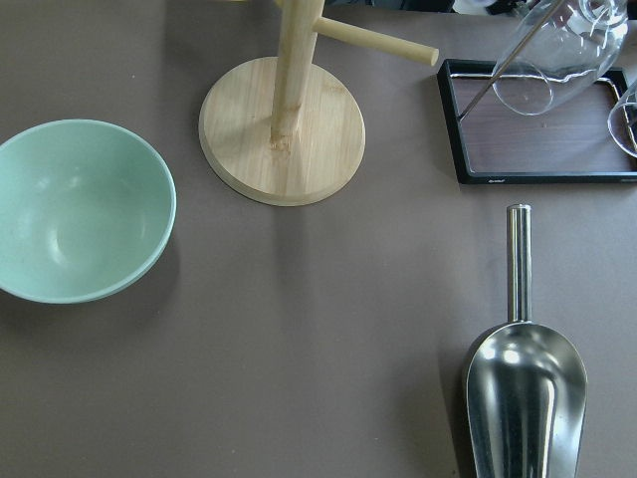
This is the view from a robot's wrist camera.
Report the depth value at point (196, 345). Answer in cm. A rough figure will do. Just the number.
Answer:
35
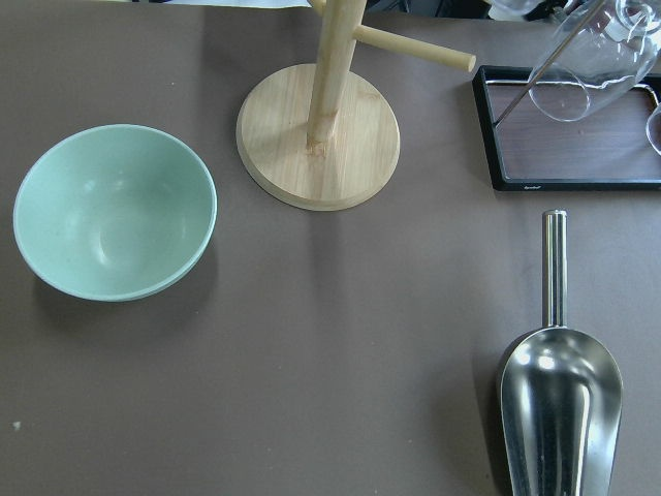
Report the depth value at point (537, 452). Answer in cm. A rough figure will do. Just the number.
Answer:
35
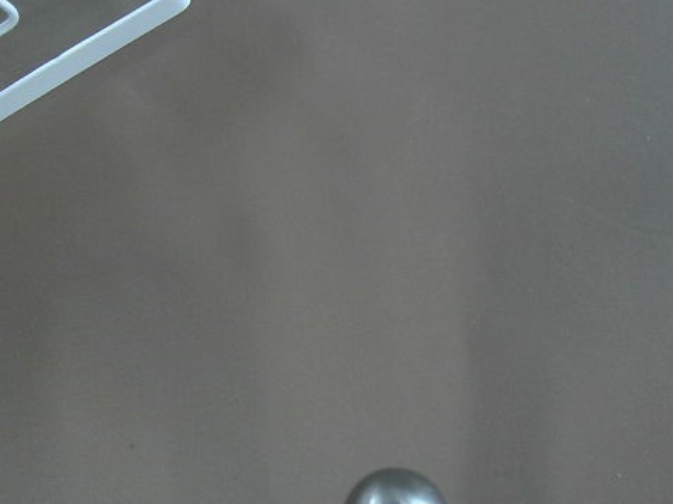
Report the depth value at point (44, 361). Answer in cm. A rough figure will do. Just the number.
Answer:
24
